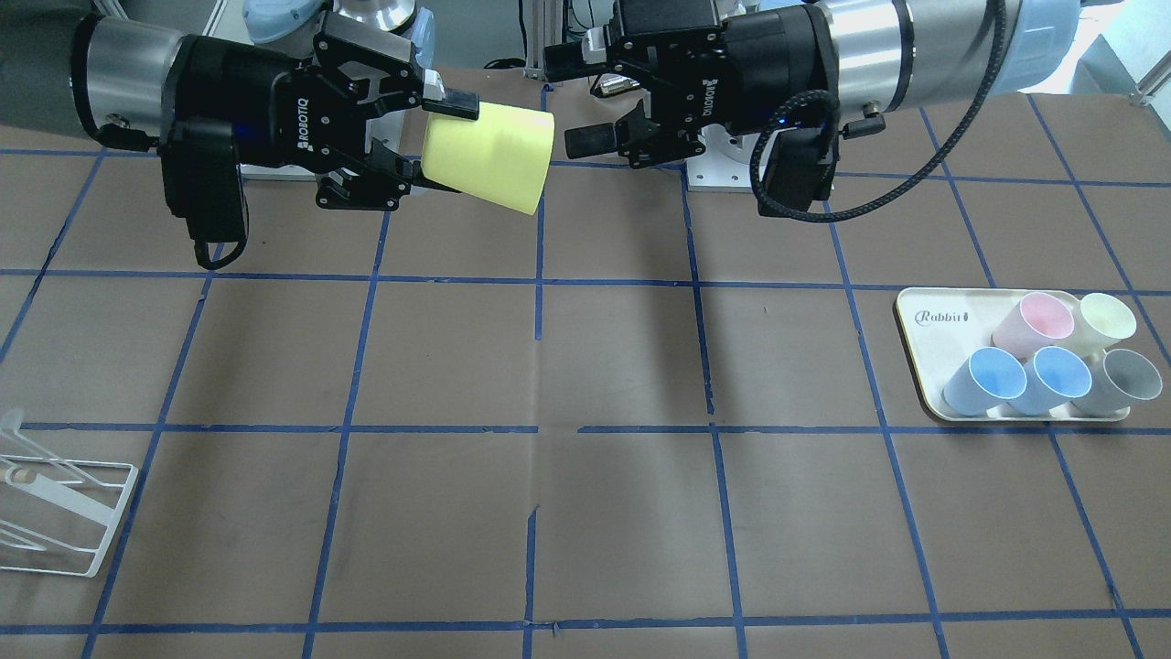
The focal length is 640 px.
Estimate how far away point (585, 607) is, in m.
0.743
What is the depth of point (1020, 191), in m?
1.106
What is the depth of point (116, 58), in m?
0.365
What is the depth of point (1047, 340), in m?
0.883
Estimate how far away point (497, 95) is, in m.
1.169
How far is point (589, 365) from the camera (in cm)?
90.5
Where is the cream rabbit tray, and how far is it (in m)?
(941, 328), 0.954 m
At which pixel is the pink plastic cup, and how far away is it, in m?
(1038, 321), 0.920 m
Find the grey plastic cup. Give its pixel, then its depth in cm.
(1119, 379), 88.1 cm
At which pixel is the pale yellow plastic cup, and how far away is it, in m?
(1100, 320), 0.922 m
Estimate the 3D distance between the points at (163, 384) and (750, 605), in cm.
81.3
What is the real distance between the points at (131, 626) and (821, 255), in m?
1.044
